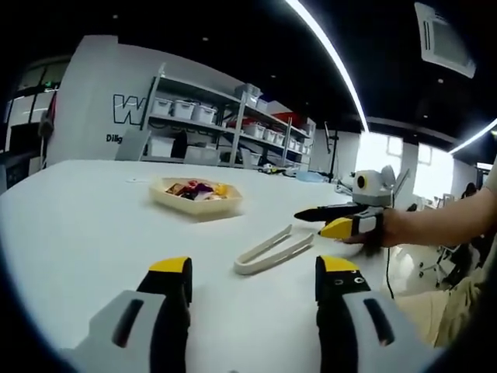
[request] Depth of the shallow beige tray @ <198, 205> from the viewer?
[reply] 0.261 metres
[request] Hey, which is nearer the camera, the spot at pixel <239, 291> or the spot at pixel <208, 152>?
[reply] the spot at pixel <239, 291>
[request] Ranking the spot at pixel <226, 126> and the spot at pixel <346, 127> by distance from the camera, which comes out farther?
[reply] the spot at pixel <346, 127>
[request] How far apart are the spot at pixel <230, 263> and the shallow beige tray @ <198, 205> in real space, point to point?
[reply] 0.126 metres
